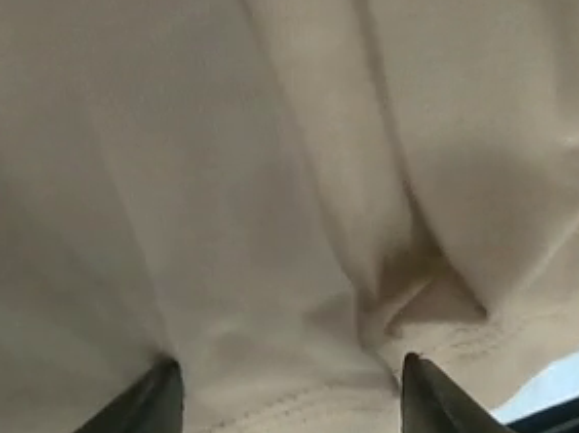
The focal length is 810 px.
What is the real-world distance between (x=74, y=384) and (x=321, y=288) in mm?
47

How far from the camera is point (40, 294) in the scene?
0.423ft

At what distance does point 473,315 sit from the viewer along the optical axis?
6.10 inches

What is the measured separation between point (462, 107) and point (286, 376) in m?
0.06

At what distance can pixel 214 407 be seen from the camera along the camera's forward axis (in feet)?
0.50

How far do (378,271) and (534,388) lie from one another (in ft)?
0.22

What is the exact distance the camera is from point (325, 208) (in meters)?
0.14

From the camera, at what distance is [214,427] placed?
156 millimetres

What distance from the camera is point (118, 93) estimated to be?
0.376ft

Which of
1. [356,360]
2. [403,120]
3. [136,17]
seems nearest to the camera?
[136,17]

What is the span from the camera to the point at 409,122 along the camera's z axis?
0.430ft

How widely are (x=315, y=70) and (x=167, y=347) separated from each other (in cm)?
5.5

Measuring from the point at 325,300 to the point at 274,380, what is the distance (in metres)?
0.02

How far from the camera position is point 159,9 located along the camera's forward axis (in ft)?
0.36

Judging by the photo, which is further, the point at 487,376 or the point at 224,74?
the point at 487,376

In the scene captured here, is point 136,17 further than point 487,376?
No

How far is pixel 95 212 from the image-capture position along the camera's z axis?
0.405 ft

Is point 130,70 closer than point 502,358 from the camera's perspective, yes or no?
Yes

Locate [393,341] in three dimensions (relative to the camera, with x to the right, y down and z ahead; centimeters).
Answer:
(2.0, 2.4, 15.4)

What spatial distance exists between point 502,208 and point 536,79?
2.4 centimetres

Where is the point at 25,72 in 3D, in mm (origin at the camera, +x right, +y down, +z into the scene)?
(-35, -19, 109)

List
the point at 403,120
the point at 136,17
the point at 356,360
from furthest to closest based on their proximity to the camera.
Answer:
the point at 356,360
the point at 403,120
the point at 136,17

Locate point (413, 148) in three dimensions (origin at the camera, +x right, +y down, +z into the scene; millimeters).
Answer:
(21, -11, 134)
